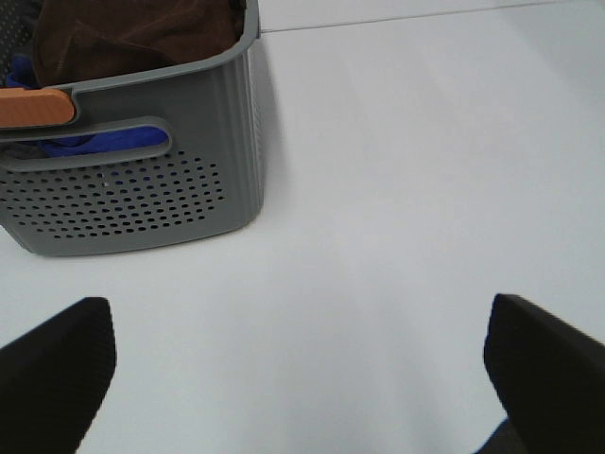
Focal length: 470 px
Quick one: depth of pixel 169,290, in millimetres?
414 mm
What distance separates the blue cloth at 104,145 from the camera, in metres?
0.339 m
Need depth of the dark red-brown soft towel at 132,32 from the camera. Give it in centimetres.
50.0 cm
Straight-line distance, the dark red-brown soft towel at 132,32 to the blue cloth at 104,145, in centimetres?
21.7 cm
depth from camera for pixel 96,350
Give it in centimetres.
11.0 cm
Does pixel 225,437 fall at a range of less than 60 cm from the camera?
yes
